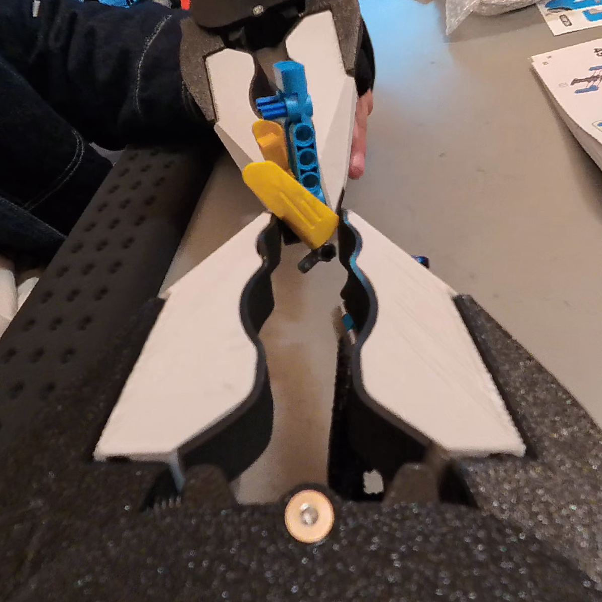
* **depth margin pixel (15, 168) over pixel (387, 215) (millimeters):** 117
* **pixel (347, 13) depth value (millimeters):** 174
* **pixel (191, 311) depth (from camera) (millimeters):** 91
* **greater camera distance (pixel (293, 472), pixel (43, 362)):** pixel (43, 362)
